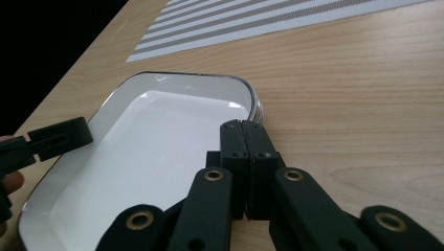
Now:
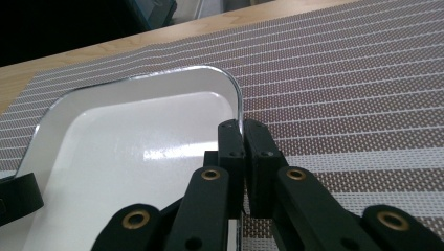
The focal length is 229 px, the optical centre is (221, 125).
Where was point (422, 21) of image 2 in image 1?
out of view
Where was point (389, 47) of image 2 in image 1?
out of view
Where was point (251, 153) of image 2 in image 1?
on the gripper
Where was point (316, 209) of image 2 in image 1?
on the gripper
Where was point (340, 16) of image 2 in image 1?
out of view
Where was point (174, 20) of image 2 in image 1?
out of view
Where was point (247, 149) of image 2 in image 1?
on the gripper
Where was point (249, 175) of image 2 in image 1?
on the gripper
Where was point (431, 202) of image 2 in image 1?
out of view
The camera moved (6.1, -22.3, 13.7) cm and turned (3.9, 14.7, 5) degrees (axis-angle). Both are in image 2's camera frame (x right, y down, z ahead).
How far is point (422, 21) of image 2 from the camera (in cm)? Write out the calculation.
Match in image 1: out of view, so can't triangulate
Estimated depth ≈ 16.7 cm
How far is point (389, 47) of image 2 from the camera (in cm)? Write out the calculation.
Match in image 1: out of view, so can't triangulate
Estimated depth ≈ 16.2 cm
